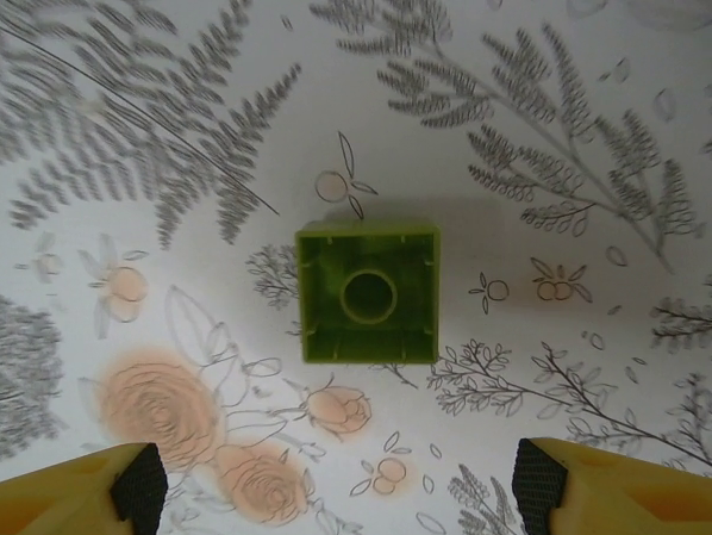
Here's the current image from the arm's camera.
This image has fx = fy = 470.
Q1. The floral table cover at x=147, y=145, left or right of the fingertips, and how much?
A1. left by 51 millimetres

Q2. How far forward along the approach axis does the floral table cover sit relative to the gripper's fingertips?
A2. approximately 60 millimetres

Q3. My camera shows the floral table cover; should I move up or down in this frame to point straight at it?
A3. up

